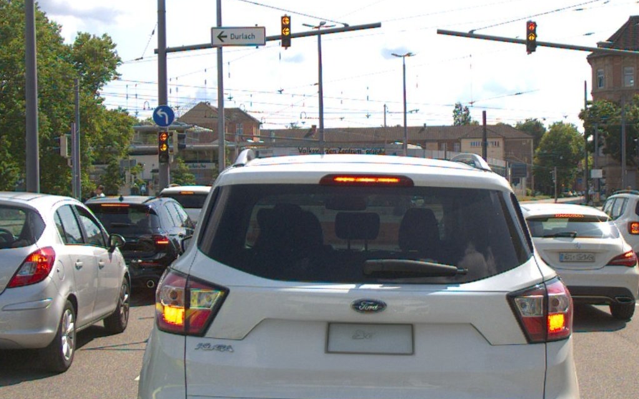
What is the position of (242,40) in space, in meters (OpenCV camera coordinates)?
(-2.12, -4.18, 27.76)

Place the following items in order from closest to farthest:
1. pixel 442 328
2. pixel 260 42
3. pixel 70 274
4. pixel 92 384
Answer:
pixel 442 328, pixel 92 384, pixel 70 274, pixel 260 42

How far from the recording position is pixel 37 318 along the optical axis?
8.17m

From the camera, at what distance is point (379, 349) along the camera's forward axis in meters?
3.69

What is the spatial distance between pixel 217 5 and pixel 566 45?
1258 cm

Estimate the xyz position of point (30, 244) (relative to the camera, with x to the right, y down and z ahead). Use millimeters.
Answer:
(-2347, 348, 8212)

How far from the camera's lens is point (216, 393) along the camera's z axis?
3593 millimetres

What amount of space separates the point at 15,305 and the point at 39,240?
1.75 ft

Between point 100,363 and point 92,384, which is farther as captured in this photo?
point 100,363

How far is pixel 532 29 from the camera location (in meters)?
28.0

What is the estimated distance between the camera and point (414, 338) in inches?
144

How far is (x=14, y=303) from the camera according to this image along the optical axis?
8.08 metres

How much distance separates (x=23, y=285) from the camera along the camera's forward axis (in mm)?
8227

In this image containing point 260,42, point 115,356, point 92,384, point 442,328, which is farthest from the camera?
point 260,42

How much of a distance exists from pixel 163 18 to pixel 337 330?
25131 millimetres

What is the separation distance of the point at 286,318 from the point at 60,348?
527 cm

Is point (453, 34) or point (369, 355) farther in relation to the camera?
point (453, 34)

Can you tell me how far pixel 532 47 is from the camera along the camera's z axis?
2812 cm

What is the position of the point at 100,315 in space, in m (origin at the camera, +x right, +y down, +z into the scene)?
(-2.13, 1.07, 9.77)

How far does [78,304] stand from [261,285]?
5.68 meters

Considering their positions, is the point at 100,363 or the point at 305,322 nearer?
the point at 305,322

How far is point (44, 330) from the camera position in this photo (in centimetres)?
821

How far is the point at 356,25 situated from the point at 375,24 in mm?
3122
